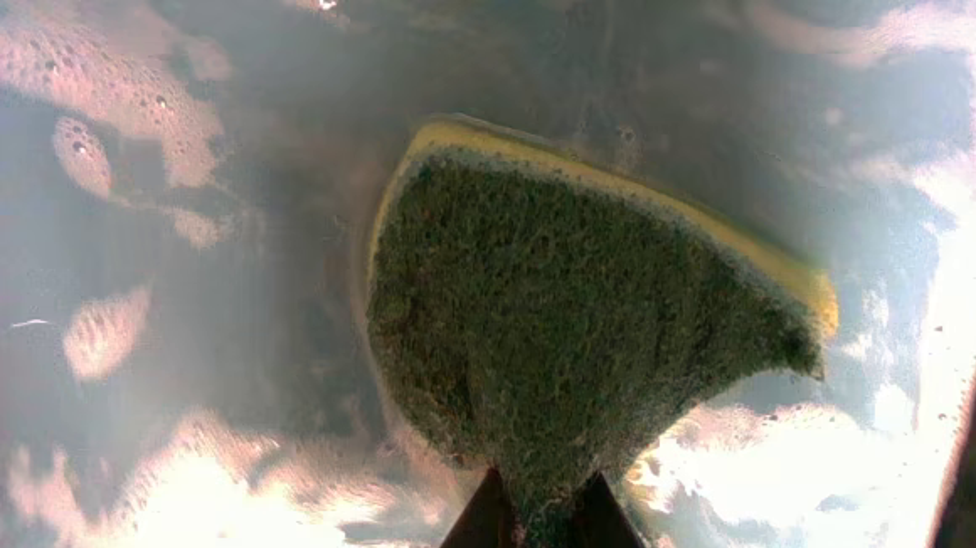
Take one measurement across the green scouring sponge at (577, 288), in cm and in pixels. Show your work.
Physical span ≈ 5.5 cm
Edges: (416, 427), (679, 201)
Apparent span = √((679 - 416)² + (427 - 201)²) = 347 px
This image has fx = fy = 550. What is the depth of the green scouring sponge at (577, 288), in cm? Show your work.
Distance = focal length · physical span / apparent span = 550 · 5.5 / 347 = 8.7 cm
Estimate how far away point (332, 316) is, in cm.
8.7
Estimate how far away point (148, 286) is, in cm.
8.5
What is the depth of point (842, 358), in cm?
9.5
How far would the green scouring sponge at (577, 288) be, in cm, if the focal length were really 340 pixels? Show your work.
Distance = focal length · physical span / apparent span = 340 · 5.5 / 347 = 5.4 cm
